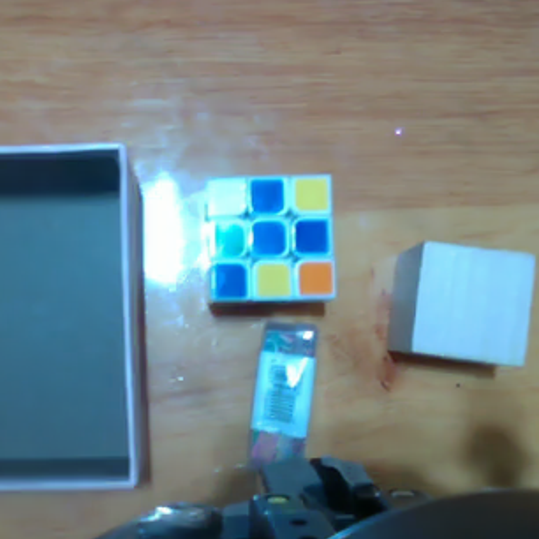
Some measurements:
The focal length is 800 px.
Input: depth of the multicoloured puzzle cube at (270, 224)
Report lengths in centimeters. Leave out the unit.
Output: 34.8
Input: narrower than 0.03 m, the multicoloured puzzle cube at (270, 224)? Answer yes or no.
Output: No.
